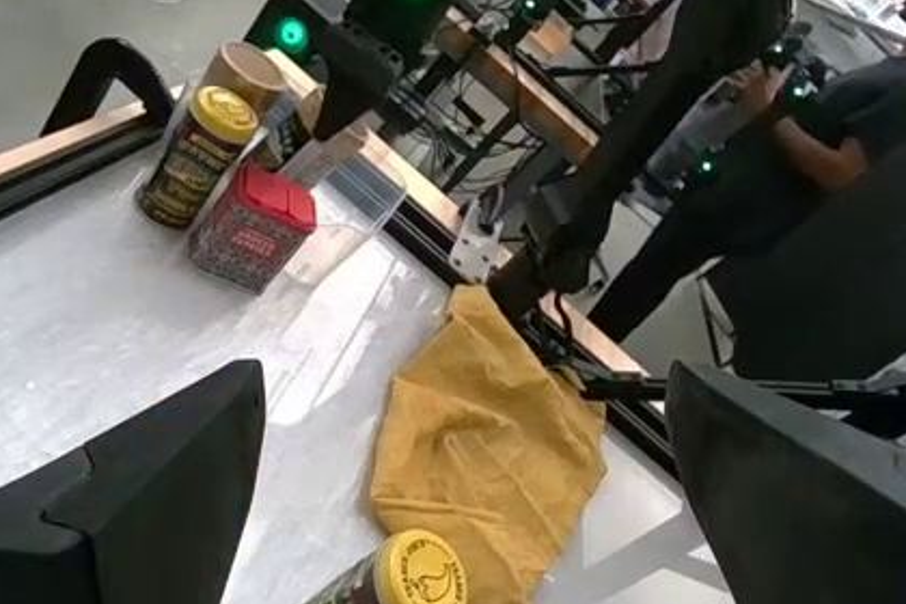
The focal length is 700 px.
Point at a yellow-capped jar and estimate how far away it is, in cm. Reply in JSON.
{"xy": [212, 136], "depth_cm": 49.8}
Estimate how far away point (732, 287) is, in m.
4.412
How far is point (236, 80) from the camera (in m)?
0.535
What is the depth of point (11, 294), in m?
0.421
